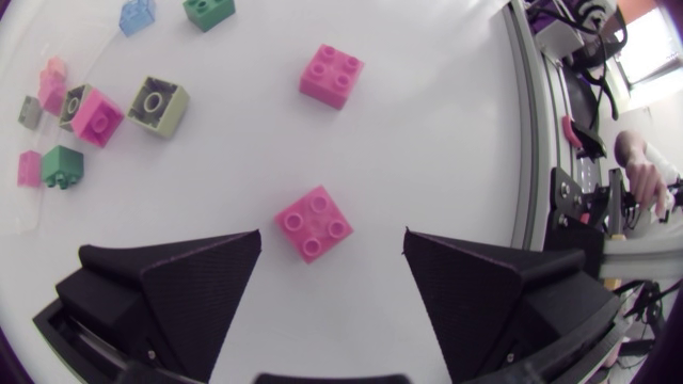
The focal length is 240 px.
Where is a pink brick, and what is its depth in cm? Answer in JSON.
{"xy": [315, 222], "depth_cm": 12.5}
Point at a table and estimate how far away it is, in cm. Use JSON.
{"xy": [448, 127], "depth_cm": 17.3}
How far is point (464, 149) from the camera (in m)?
0.174
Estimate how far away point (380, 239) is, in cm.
15.0
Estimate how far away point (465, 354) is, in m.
0.049
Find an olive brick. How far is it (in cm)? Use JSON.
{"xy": [158, 105], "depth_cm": 11.4}
